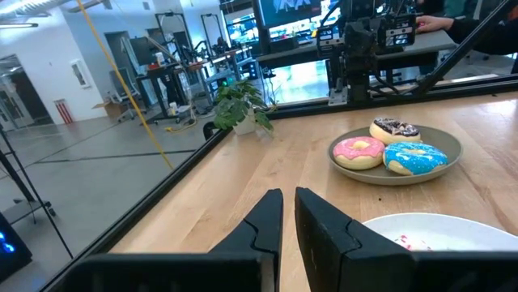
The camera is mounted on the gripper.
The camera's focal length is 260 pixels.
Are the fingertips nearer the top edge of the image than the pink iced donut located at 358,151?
no
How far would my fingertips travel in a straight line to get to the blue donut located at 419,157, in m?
approximately 0.327 m
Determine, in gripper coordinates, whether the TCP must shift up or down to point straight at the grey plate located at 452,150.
down
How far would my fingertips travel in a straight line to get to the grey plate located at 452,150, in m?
approximately 0.394 m
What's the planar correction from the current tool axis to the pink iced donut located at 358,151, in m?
0.147 m to the right; 0.093 m down
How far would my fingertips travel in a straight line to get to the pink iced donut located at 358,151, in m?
approximately 0.348 m
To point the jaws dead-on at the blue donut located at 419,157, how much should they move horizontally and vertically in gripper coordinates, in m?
0.208 m to the right; 0.080 m down
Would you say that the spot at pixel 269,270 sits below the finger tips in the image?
yes
